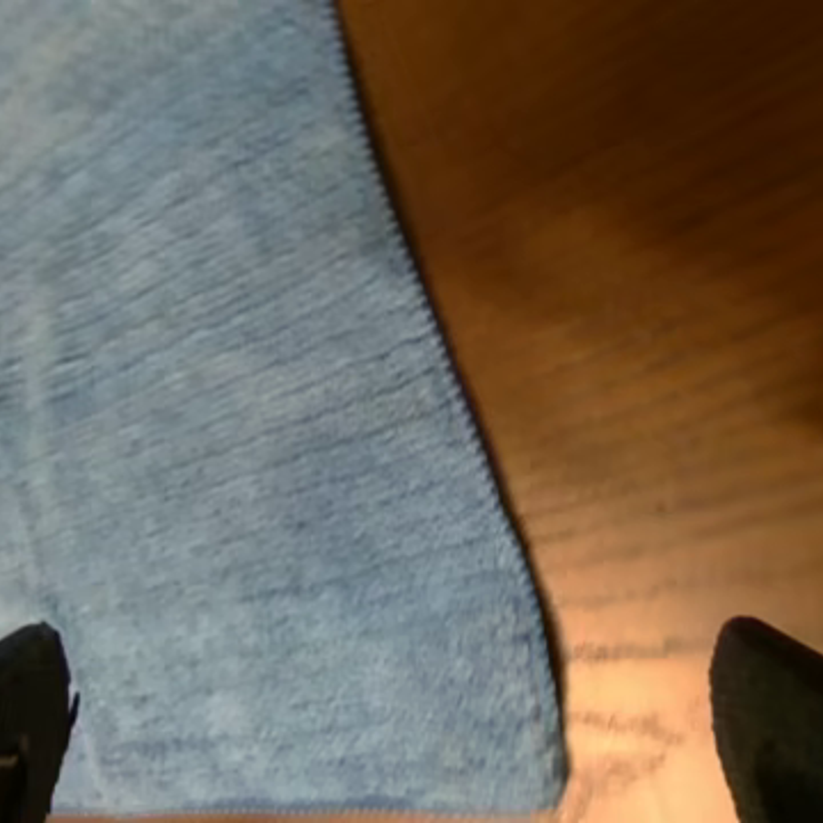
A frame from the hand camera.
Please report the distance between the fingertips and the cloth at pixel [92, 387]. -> approximately 13.4 centimeters
